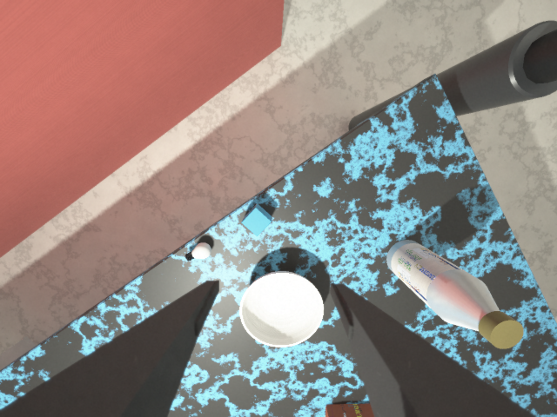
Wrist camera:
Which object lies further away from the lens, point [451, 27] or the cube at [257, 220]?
Point [451, 27]
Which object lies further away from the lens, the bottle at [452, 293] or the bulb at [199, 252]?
The bulb
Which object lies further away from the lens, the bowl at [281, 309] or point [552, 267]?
Point [552, 267]
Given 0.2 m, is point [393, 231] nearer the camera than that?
No
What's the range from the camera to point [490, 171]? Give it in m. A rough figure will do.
1.00 m
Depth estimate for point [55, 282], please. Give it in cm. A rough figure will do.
107 cm
